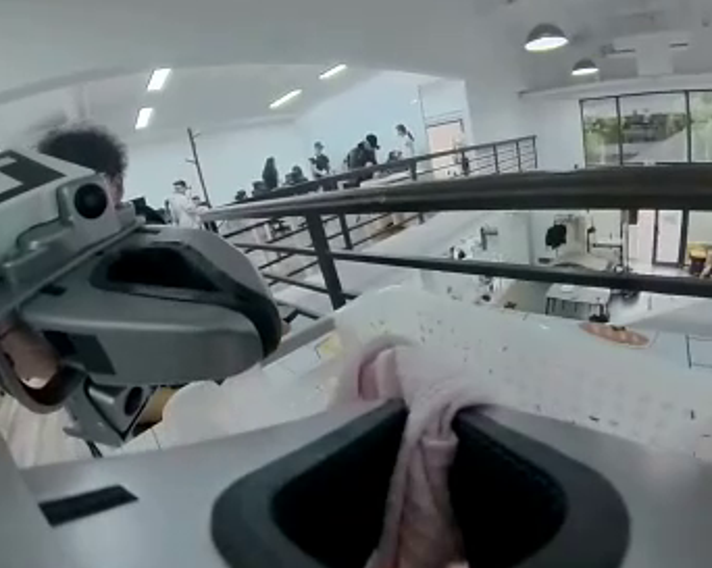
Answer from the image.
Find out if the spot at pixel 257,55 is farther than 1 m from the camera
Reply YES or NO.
YES
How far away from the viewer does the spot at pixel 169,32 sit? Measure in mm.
1889 mm, roughly.
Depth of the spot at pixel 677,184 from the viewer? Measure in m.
Approximately 0.338 m.
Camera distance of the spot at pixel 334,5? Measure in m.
I'd say 2.445 m.
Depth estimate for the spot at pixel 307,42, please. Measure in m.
Close to 2.565 m.
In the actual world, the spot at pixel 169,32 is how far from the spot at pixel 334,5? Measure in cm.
155.4 cm or so.
